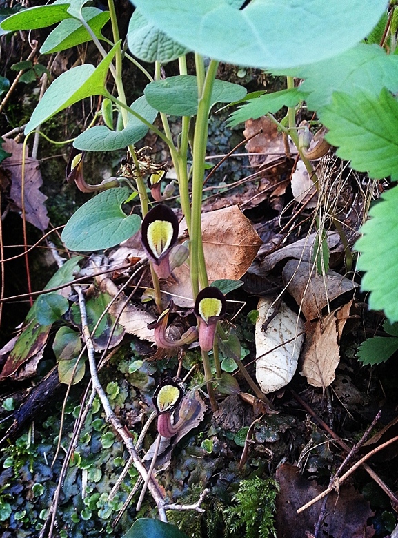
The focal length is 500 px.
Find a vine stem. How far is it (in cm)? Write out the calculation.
Position in the image: (198, 180)
Edge pixels: (194, 296), (212, 60)
Size in pixels = √((212 − 194)² + (296 − 60)²) = 237 px
Actual size ≈ 10.8 cm
Depth = focal length × actual size ÷ size in pixels = 500 × 10.8 ÷ 237 = 22.8 cm
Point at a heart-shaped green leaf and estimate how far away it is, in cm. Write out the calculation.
Position in the image: (187, 94)
Edge pixels: (145, 96), (245, 92)
Size in pixels = √((245 − 145)² + (96 − 92)²) = 100 px
Actual size ≈ 4.8 cm
Depth = focal length × actual size ÷ size in pixels = 500 × 4.8 ÷ 100 = 24.0 cm
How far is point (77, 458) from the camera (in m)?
0.328
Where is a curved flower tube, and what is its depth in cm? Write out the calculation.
Position in the image: (160, 237)
Edge pixels: (159, 204), (160, 277)
Size in pixels = √((160 − 159)² + (277 − 204)²) = 73 px
Actual size ≈ 3.4 cm
Depth = focal length × actual size ÷ size in pixels = 500 × 3.4 ÷ 73 = 23.3 cm
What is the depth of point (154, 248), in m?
0.233
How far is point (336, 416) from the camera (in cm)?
29.9
